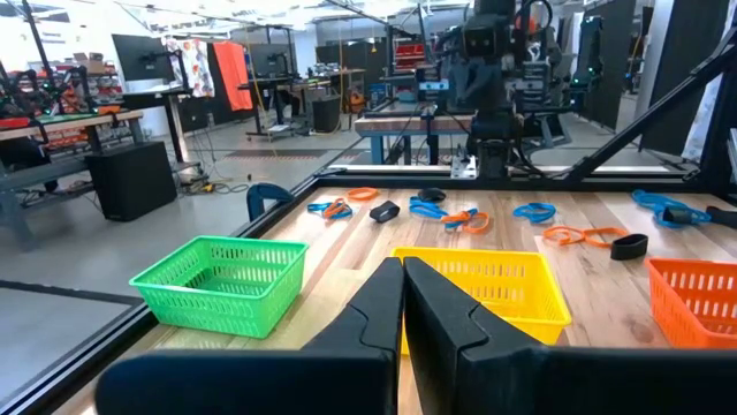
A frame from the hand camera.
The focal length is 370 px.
the green basket located at 238,297 side relative to gripper (left/right):
Left
move to the orange basket located at 692,284 in tool frame:
27.0 centimeters right, then 11.5 centimeters down, then 18.6 centimeters forward
lateral and vertical TCP move to the yellow basket located at 504,277:
12.5 centimeters right, then 13.7 centimeters down
fingers to the yellow basket located at 504,277 forward along the gripper's axis:
23.6 centimeters
